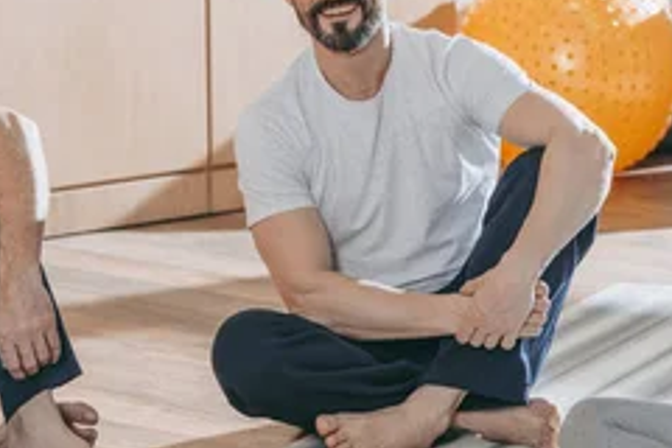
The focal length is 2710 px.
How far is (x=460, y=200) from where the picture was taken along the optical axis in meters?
4.09

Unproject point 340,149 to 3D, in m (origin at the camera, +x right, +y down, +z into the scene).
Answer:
(0.01, -0.11, 4.00)

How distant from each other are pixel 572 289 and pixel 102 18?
4.40ft

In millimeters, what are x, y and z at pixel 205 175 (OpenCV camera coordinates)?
(-294, -111, 6136)

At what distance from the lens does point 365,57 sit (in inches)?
157

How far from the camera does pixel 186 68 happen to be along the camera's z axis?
19.8 feet

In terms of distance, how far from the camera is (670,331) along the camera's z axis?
187 inches

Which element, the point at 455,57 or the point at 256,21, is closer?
the point at 455,57

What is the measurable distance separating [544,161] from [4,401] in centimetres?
86

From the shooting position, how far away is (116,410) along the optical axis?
14.2 ft

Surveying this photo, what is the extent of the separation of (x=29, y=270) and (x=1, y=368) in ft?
0.51

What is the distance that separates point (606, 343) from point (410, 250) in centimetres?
75

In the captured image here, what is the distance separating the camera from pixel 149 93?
19.7 feet

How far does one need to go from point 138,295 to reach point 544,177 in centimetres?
145

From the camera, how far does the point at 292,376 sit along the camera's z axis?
3986mm

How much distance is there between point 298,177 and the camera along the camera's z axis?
13.2 feet

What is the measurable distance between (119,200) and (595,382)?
1.83m

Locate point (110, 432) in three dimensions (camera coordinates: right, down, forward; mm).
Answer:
(-349, 323, 4190)

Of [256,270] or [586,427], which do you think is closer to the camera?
[586,427]

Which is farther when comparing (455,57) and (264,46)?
(264,46)

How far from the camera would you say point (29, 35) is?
5746 millimetres
